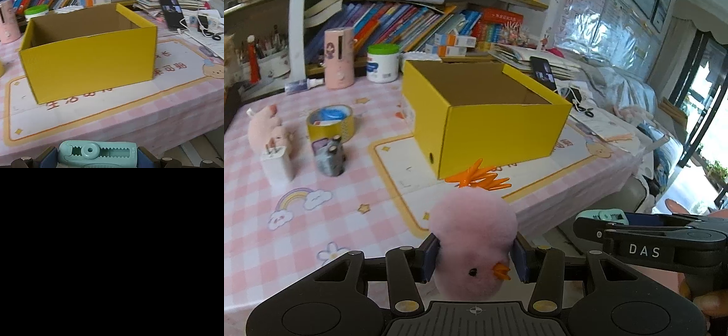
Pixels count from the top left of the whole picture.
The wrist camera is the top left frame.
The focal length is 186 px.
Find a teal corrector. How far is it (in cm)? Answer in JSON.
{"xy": [97, 159], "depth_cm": 11.9}
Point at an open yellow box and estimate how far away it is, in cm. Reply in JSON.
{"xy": [90, 63], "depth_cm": 30.9}
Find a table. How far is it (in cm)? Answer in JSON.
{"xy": [189, 100], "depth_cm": 31.7}
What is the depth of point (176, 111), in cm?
32.3
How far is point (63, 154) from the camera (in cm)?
12.2
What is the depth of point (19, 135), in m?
0.294
